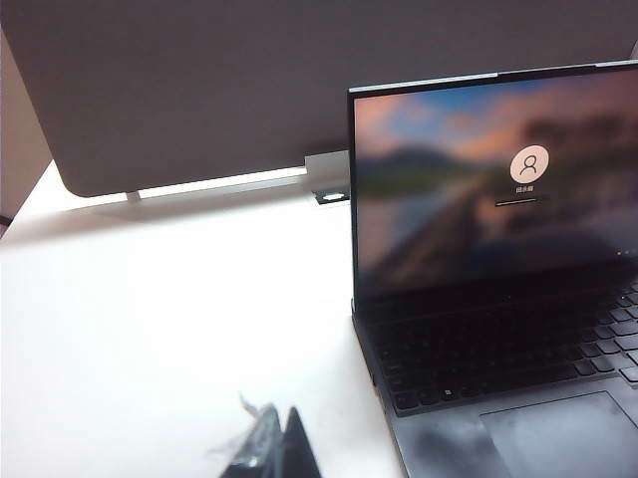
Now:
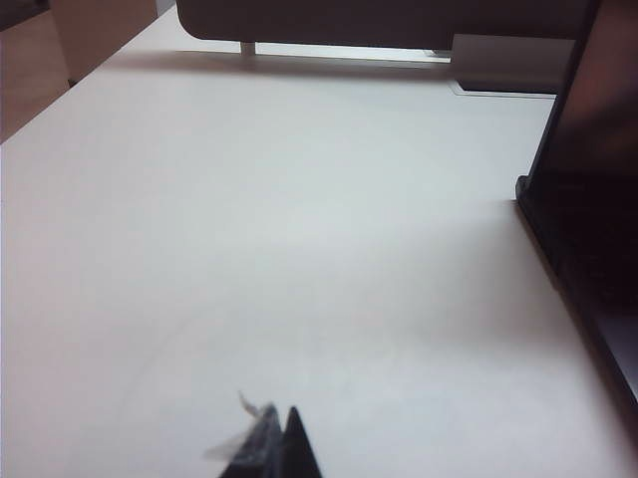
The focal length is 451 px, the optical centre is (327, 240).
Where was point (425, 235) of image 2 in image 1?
[284, 367]
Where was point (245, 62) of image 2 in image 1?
[133, 209]
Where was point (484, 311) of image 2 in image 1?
[325, 429]
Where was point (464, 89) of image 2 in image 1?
[318, 202]
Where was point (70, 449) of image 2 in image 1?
out of view
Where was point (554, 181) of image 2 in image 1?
[371, 302]
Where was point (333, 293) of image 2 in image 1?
[213, 444]
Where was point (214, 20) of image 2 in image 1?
[97, 181]
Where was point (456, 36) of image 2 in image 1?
[306, 158]
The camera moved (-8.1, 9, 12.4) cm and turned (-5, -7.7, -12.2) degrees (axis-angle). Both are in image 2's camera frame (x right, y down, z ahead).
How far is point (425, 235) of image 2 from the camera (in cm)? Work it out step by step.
Same point in image 1: (284, 367)
Lens distortion: small
Corrected for the turn = (284, 367) rotated by (5, 7.7, 12.2) degrees = (324, 320)
Parallax in x = 324 - 425 = -101 px
Pixels from centre = 324 - 327 = -3 px
Depth = (focal length × move right - pixels from centre × move ahead) / parallax = (451 × (-8.1) - (-3) × 12.4) / (-101) = (-3653.1 - (-37.2)) / (-101) = -3615.9 / (-101) = 35.8 cm
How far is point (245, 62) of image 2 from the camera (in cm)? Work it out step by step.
Same point in image 1: (133, 209)
Lens distortion: small
Corrected for the turn = (133, 209) rotated by (5, 7.7, 12.2) degrees = (213, 139)
Parallax in y = 139 - 62 = 77 px
Pixels from centre = 139 - 240 = -101 px
Depth = (focal length × move down - pixels from centre × move ahead) / parallax = (451 × 9 - (-101) × 12.4) / 77 = (4059 - (-1252.4)) / 77 = 5311.4 / 77 = 69.0 cm
